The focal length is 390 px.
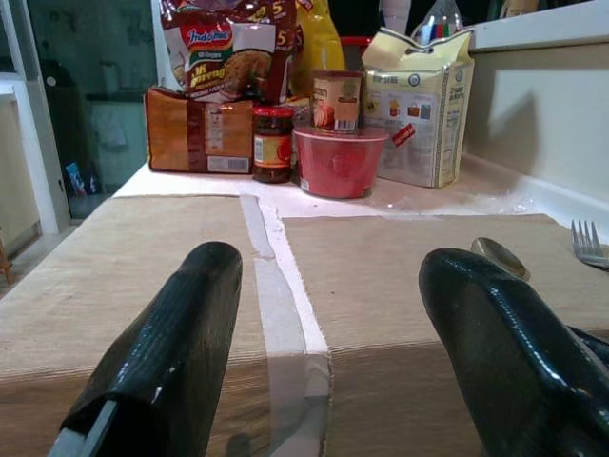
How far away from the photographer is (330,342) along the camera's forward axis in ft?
0.805

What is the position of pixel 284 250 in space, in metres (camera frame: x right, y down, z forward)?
(-0.023, 0.023, 0.367)

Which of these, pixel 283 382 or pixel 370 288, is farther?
pixel 370 288

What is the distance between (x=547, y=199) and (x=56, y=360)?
55.9 cm

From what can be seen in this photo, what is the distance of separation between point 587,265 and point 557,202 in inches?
6.13

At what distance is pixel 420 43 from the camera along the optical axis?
2.064ft

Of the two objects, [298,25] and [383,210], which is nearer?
[383,210]

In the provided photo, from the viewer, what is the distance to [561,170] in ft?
1.633

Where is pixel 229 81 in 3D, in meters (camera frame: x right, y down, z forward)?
(-0.121, -0.222, 0.583)

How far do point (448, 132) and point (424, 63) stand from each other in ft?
0.351

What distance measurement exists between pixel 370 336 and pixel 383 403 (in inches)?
2.07

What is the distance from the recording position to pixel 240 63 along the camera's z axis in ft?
1.871

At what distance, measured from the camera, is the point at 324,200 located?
1.733 feet

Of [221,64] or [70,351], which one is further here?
[221,64]

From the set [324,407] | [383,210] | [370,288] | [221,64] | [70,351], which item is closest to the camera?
[70,351]

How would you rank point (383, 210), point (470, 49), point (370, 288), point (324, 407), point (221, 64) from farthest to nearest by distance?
point (470, 49)
point (221, 64)
point (383, 210)
point (370, 288)
point (324, 407)

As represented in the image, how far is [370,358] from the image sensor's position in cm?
24.5

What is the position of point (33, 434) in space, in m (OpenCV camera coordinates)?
(-0.151, 0.114, 0.208)

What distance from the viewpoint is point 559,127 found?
0.502 metres

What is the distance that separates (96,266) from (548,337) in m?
0.333

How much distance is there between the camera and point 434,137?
56.5cm

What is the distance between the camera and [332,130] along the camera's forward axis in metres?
0.531

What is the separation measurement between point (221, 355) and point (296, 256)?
0.891 ft
